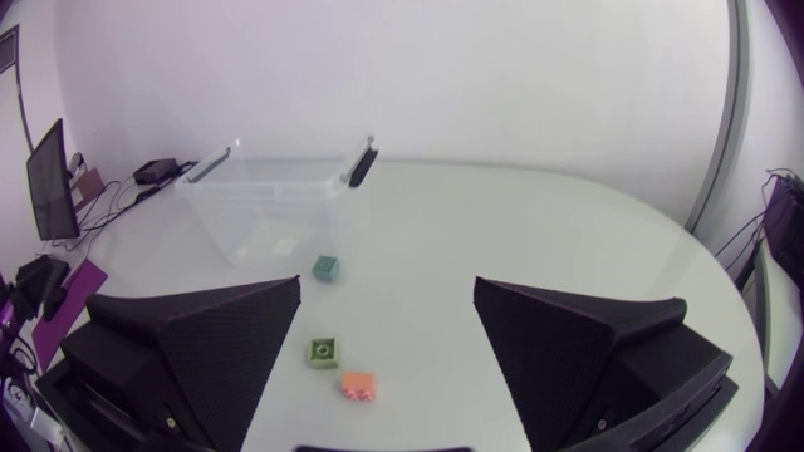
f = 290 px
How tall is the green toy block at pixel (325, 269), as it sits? Approx. 4.2 cm.
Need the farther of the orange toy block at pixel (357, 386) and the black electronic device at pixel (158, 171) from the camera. The black electronic device.
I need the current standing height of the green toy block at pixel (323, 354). Approx. 2.4 cm.
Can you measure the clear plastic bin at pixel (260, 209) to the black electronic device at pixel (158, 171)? Approx. 87.2 cm.
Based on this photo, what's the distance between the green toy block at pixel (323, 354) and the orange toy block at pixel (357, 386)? Approx. 6.2 cm.
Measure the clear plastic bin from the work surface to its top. Approx. 18.1 cm.
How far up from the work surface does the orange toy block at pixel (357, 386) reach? Approx. 3.1 cm.
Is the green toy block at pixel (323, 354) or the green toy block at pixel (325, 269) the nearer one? The green toy block at pixel (323, 354).
